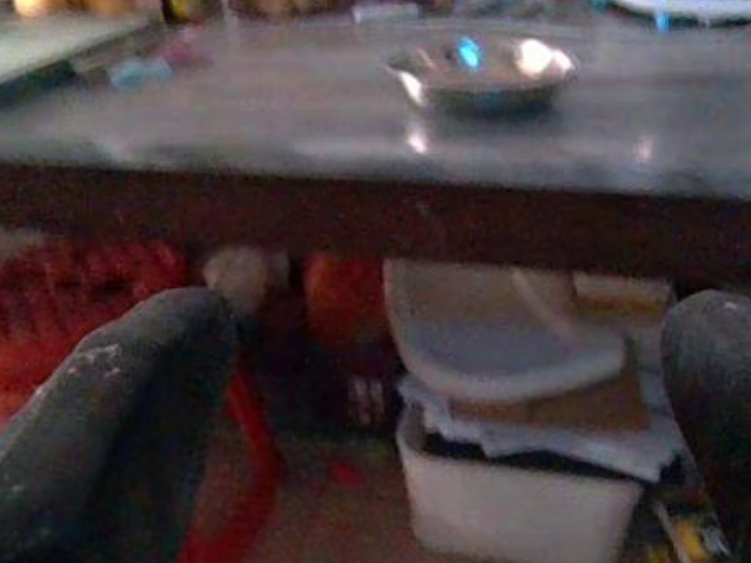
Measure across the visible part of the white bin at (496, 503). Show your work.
Physical size ≈ 30.2 cm
Edges: (404, 473), (622, 544)
Size in pixels = sqrt((622 - 404)^2 + (544 - 473)^2) = 229 px
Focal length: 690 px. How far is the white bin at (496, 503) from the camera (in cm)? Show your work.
Depth = focal length * physical size / size in pixels = 690 * 30.2 / 229 = 91.0 cm
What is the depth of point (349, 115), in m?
0.475
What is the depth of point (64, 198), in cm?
48.3
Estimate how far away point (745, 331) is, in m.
0.082
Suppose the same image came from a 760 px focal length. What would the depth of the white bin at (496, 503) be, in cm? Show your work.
Depth = focal length * physical size / size in pixels = 760 * 30.2 / 229 = 100.2 cm
